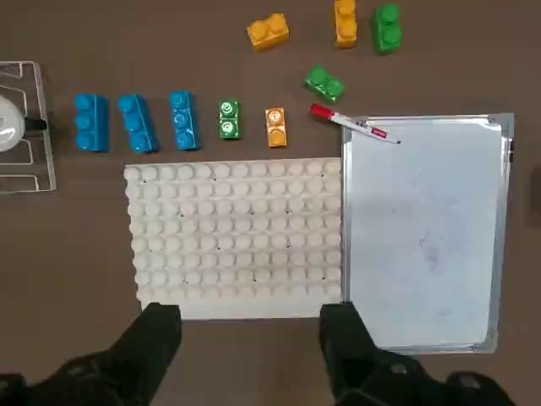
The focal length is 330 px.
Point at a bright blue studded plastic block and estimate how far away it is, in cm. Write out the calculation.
Position in the image: (181, 101)
Endpoints: (180, 91), (188, 149)
Size in the image = sqrt((188 - 180)^2 + (149 - 91)^2) = 59 px
Real size ≈ 9.3 cm
Distance from the camera = focal length * real size / size in the image = 330 * 9.3 / 59 = 52.0 cm
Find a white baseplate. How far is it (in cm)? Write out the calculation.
Position in the image: (237, 238)
Endpoints: (132, 244), (339, 236)
Size in the image = sqrt((339 - 132)^2 + (244 - 236)^2) = 207 px
Real size ≈ 37.0 cm
Distance from the camera = focal length * real size / size in the image = 330 * 37.0 / 207 = 59.0 cm
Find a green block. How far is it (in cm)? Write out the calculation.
Position in the image: (325, 85)
Endpoints: (309, 73), (340, 95)
Size in the image = sqrt((340 - 309)^2 + (95 - 73)^2) = 38 px
Real size ≈ 6.2 cm
Distance from the camera = focal length * real size / size in the image = 330 * 6.2 / 38 = 53.8 cm
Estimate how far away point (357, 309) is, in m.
0.605
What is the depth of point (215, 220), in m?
0.578
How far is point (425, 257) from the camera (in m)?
0.592
